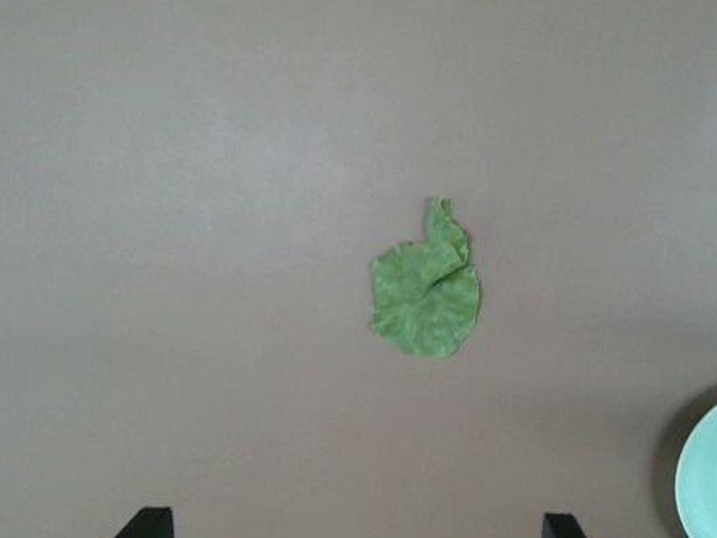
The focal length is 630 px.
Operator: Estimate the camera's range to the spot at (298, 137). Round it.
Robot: About 24 inches
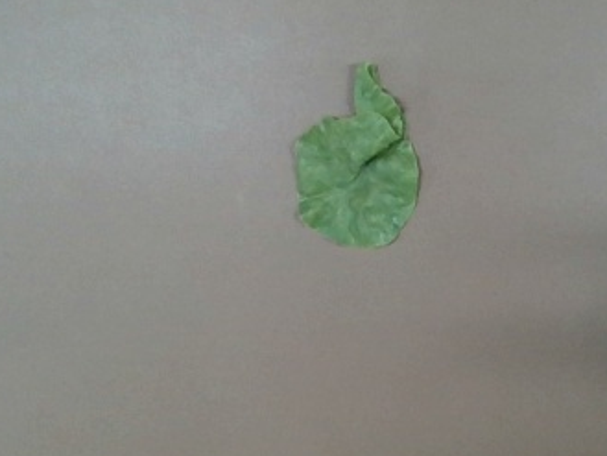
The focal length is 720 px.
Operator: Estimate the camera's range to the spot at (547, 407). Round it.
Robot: About 24 inches
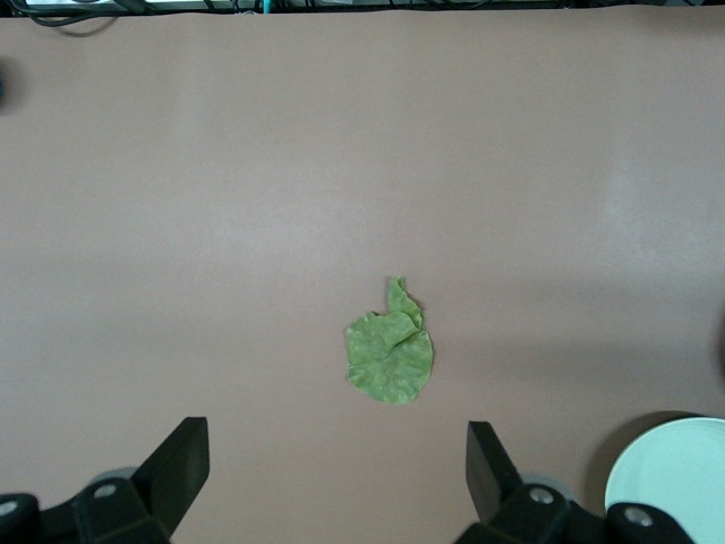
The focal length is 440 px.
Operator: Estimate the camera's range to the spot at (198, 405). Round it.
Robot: About 22 inches
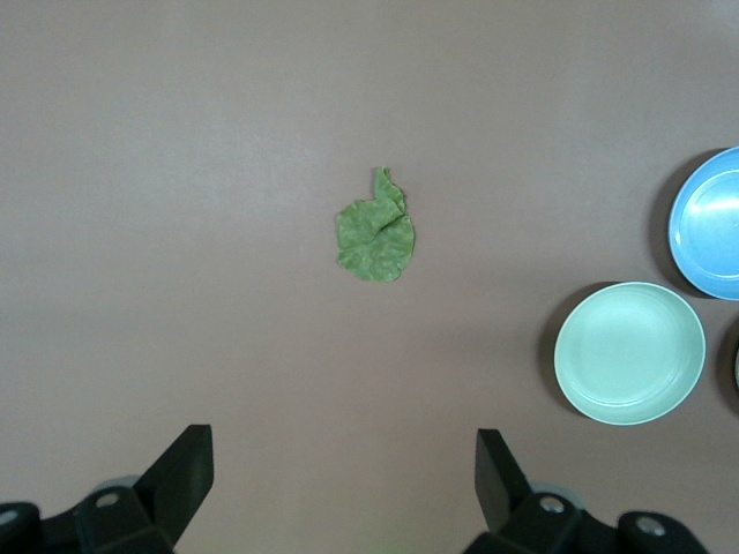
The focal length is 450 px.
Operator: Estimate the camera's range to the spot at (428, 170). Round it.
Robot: About 23 inches
